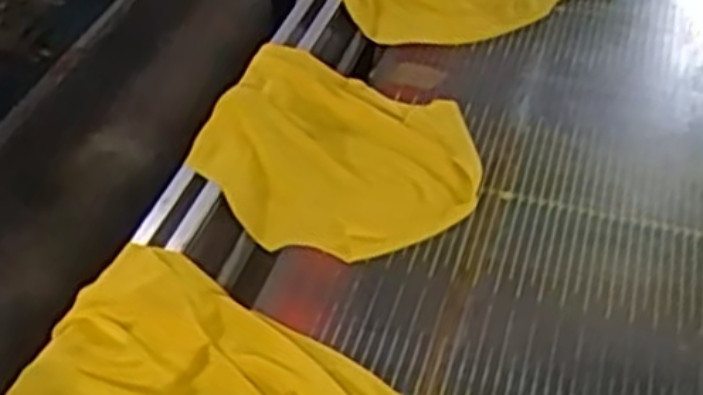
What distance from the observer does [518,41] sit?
4.267 feet

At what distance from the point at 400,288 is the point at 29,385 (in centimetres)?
34.3

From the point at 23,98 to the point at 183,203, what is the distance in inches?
59.45

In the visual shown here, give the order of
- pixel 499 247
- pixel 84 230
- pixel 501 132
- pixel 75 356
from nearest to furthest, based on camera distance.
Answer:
pixel 75 356 → pixel 499 247 → pixel 501 132 → pixel 84 230

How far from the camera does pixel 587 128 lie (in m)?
1.12

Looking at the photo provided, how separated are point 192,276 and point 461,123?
1.197 ft

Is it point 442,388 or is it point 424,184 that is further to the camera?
point 424,184

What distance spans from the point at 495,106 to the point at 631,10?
13.17 inches

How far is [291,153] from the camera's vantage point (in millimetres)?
1033

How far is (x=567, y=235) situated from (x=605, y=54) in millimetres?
357

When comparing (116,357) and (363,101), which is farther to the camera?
(363,101)

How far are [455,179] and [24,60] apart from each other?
165.9 cm

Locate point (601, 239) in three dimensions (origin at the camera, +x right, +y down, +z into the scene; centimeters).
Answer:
(24.5, 4.1, 98.0)

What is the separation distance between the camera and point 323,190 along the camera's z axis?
996 mm

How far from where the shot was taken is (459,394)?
2.675ft

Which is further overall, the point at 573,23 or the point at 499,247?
the point at 573,23

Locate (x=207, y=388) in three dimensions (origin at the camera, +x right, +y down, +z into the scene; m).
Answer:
(-0.117, 0.155, 0.815)

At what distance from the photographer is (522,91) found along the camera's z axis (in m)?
1.15

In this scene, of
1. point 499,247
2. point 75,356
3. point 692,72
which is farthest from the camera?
point 692,72

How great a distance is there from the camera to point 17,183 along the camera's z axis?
2.23 meters

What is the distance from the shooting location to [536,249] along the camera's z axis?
977 mm

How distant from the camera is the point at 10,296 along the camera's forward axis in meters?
2.11

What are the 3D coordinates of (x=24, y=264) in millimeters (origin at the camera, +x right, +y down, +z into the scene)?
(-704, 143, 2150)
